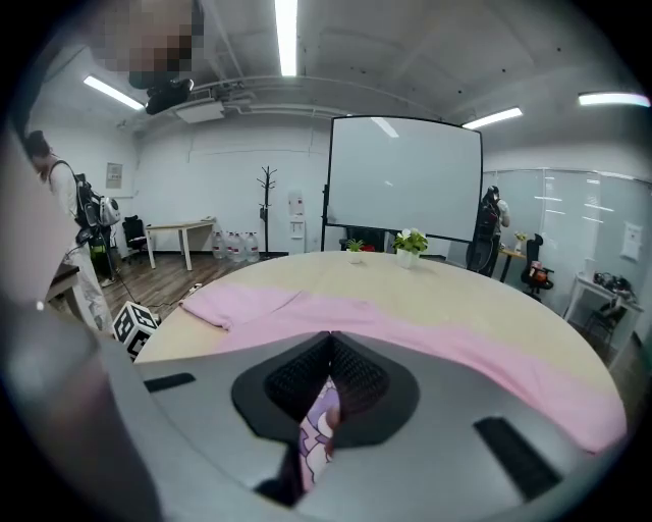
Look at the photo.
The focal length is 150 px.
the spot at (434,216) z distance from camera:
97.8 centimeters
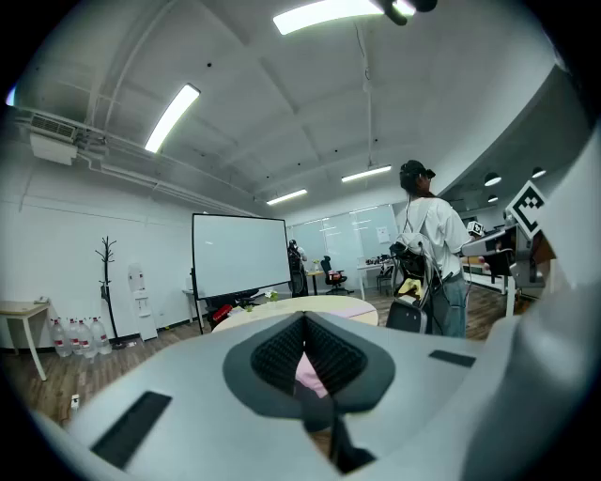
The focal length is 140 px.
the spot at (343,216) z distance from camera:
424.3 centimeters
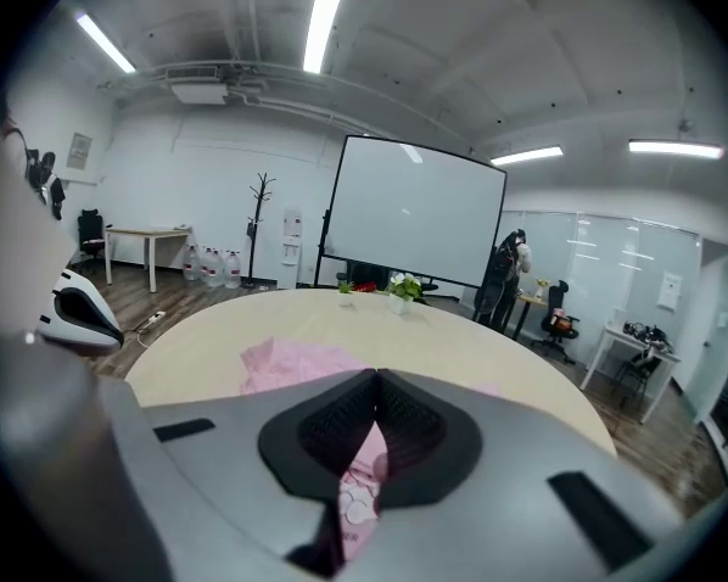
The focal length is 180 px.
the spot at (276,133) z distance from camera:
225.6 centimeters
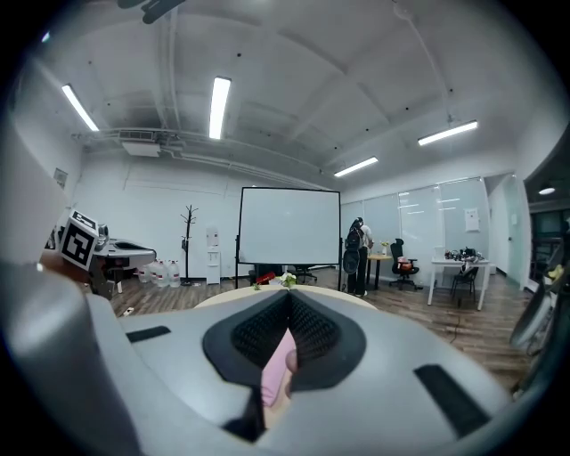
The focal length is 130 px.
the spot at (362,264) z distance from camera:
227.5 centimeters
